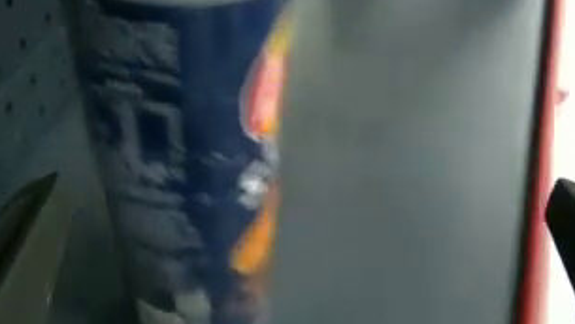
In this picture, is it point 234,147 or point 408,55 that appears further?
point 408,55

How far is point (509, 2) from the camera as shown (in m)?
0.499

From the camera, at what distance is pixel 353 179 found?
14.55 inches

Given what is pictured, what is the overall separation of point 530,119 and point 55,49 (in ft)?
0.978

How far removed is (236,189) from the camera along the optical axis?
0.667 feet

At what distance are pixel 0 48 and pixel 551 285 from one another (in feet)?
1.027

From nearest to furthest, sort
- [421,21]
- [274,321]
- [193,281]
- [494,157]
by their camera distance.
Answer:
[193,281] → [274,321] → [494,157] → [421,21]

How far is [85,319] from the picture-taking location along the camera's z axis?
30.0 centimetres

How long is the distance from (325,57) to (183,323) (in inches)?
9.57

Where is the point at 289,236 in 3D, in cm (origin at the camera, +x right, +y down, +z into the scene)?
(0.1, 4.2, 34.0)

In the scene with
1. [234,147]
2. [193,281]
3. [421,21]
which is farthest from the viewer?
[421,21]

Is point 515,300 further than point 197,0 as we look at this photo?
Yes

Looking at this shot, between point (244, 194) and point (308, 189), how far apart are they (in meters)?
0.158

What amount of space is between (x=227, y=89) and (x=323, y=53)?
0.290 meters

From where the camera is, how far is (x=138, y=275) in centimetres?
24.6

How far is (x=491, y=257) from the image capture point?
333 millimetres

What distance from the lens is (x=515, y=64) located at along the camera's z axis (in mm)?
446

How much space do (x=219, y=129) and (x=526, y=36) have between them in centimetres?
35.9

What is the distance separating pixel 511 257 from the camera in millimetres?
333

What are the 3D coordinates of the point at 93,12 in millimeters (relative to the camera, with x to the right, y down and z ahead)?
(-47, -36, 153)

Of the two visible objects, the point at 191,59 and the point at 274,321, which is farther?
the point at 274,321

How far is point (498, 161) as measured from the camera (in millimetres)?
382

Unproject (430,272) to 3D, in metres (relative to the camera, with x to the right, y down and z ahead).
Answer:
(0.075, 0.059, 0.326)
